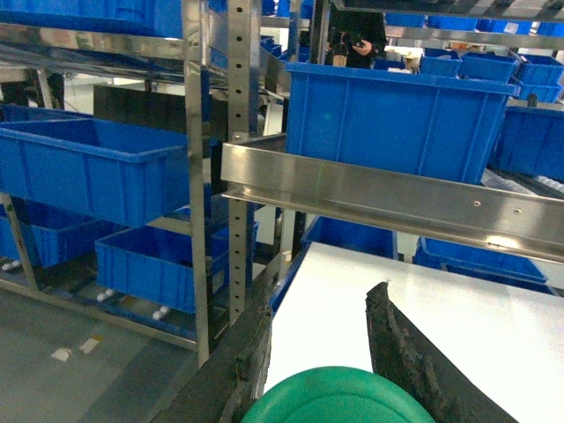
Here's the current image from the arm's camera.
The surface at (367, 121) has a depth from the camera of 56.8 centimeters.
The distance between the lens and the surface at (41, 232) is 121.2 centimeters.
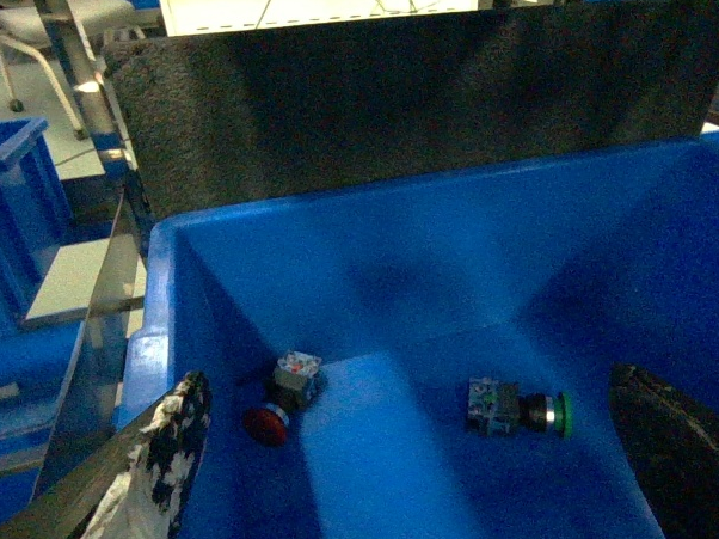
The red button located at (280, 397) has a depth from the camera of 38.4 centimeters.
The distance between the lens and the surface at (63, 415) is 37.9 centimeters.
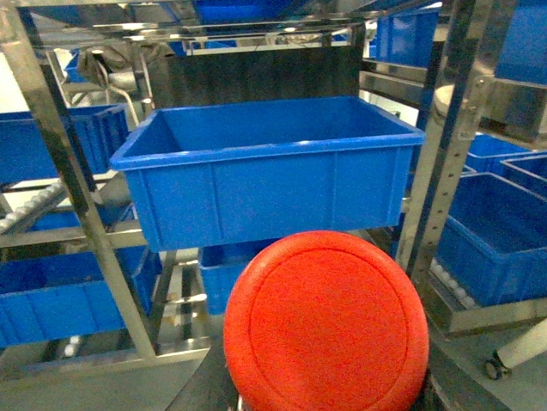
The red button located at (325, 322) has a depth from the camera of 6.7 centimeters.
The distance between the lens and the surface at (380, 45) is 124.6 centimeters.
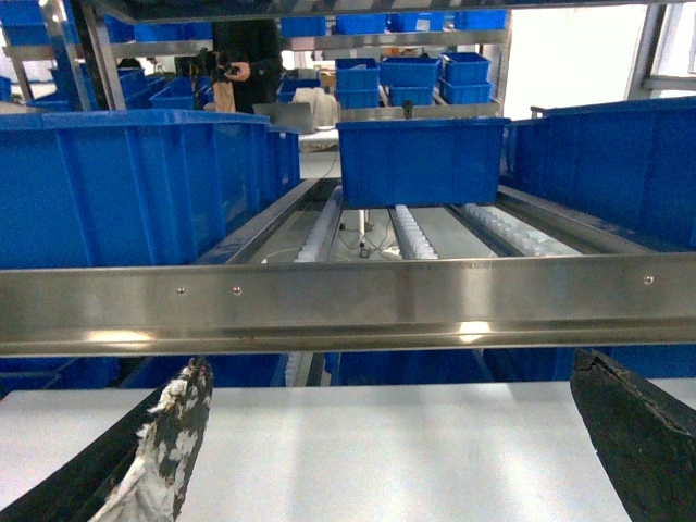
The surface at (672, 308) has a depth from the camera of 44.8 centimeters.
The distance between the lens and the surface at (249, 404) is 50.8 centimeters.
